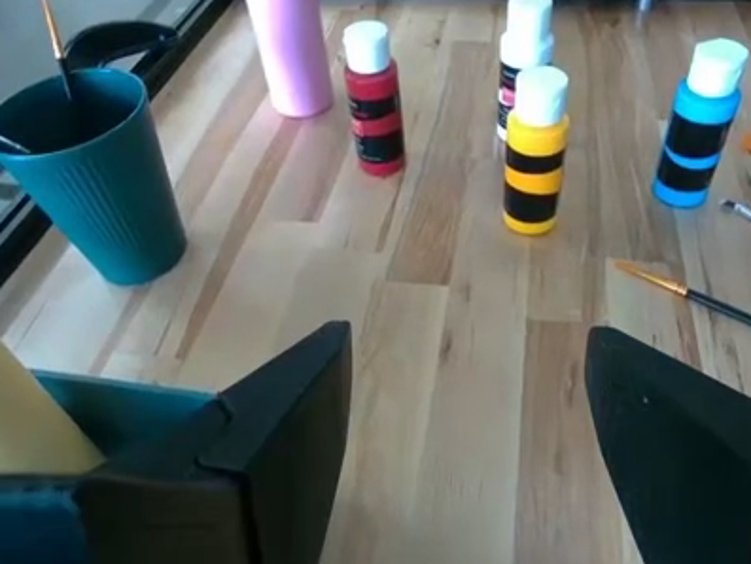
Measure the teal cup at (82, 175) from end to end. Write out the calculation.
Physical size ≈ 11.9 cm
Edges: (56, 78), (111, 283)
Size in pixels = sqrt((111 - 56)^2 + (283 - 78)^2) = 212 px
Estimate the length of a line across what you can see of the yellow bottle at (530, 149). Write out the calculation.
Physical size ≈ 3.1 cm
Edges: (505, 148), (562, 152)
Size in pixels = sqrt((562 - 505)^2 + (152 - 148)^2) = 57 px
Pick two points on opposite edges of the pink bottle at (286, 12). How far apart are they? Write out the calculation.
Physical size ≈ 4.6 cm
Edges: (252, 21), (316, 5)
Size in pixels = sqrt((316 - 252)^2 + (21 - 5)^2) = 66 px
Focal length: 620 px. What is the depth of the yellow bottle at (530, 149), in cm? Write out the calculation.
Distance from the camera = focal length * physical size / size in pixels = 620 * 3.1 / 57 = 33.7 cm
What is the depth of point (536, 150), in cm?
33.0
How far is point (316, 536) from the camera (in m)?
0.082
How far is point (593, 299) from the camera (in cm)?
33.9
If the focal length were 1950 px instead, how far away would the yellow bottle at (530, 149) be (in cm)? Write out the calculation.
Distance from the camera = focal length * physical size / size in pixels = 1950 * 3.1 / 57 = 106.1 cm
